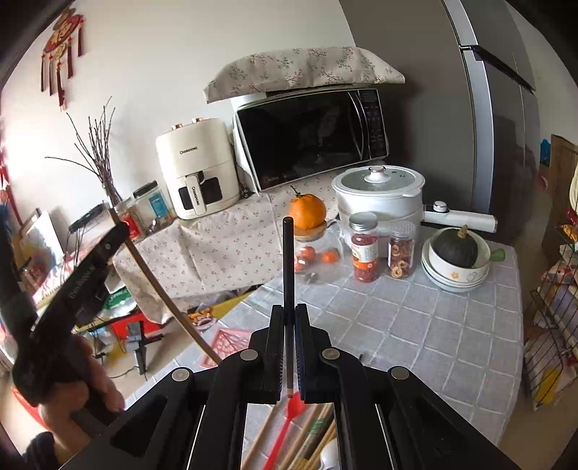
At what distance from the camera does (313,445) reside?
9.05 inches

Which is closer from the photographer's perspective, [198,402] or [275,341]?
[198,402]

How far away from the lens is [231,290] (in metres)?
0.771

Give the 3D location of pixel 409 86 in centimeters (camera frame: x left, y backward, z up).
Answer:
(-42.4, -54.3, 59.9)

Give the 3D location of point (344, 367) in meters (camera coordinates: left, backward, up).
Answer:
(-0.019, -0.071, -0.040)

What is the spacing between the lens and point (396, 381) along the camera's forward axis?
0.199ft

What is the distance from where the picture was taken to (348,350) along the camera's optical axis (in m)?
0.356

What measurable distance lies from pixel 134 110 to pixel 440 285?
1.165 m

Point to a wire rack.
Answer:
[553,311]

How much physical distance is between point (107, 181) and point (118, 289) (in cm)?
43.5

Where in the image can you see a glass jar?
(307, 231)

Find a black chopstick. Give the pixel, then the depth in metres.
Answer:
(288, 268), 0.119 metres

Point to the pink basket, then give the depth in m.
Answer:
[226,344], 0.340 m

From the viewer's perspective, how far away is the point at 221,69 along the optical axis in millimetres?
380

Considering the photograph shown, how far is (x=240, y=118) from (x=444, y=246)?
0.559 metres

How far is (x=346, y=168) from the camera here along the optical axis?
67.8 centimetres

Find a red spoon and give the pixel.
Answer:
[289, 416]

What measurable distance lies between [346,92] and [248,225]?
51.4 cm

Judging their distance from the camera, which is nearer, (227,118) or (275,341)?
(275,341)

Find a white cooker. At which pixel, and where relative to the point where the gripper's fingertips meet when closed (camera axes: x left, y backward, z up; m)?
(378, 192), offset (-0.181, -0.297, 0.166)

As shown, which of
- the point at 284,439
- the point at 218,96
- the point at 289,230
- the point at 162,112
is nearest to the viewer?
the point at 289,230

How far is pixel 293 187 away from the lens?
2.181 ft

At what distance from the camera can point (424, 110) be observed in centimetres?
54.5
